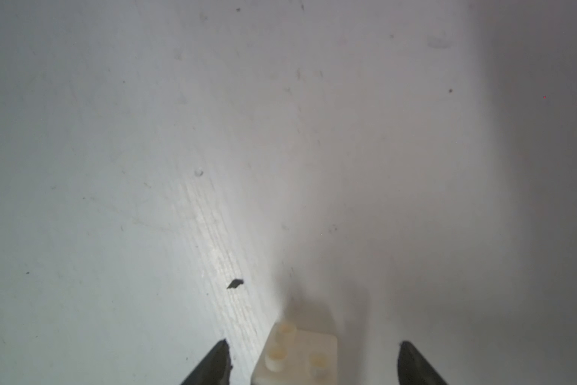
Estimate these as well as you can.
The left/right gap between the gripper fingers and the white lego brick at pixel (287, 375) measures 0.7 centimetres left.
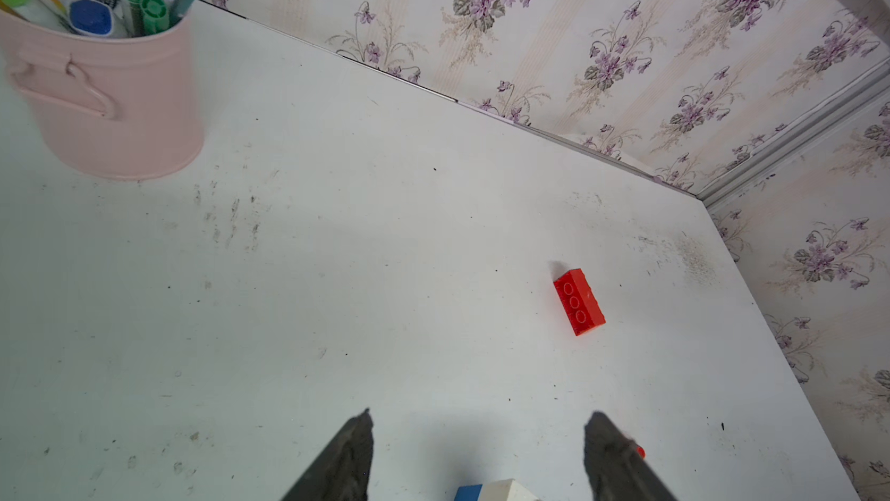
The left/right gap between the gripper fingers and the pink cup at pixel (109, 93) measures 22.3 centimetres left.
